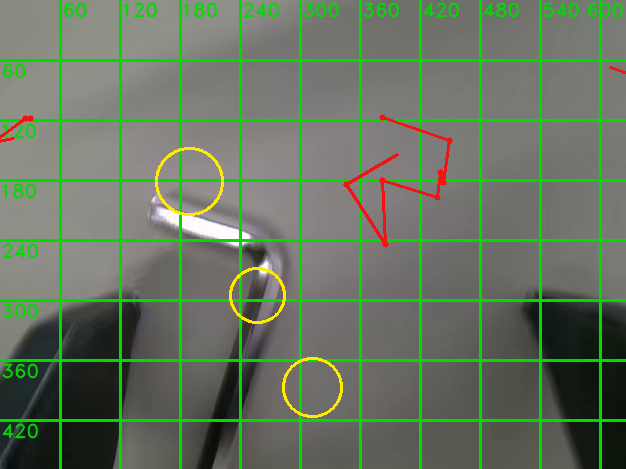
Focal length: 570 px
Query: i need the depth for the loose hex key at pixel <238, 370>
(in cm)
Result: 10.5
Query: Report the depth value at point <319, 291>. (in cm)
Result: 11.1
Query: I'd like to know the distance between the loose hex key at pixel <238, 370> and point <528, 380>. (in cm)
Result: 5.3
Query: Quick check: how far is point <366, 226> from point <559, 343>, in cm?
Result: 4.1
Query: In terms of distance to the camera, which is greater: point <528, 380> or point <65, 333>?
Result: point <528, 380>
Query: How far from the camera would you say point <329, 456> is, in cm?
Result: 10.3
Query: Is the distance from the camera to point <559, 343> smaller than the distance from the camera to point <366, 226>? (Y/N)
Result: Y
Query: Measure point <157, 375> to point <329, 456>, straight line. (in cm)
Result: 3.5
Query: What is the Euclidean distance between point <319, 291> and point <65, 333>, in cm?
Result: 5.3
